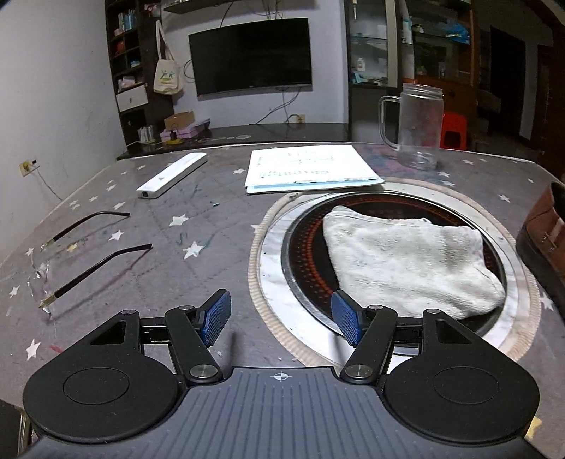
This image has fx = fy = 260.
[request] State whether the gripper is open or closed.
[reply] Open.
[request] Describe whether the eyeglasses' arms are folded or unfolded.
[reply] The arms of the eyeglasses are unfolded.
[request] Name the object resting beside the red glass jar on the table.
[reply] The jar is clear, not red.
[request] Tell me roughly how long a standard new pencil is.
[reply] A standard new pencil is about 19 centimetres long.
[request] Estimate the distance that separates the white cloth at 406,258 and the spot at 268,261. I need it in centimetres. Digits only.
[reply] 12.2
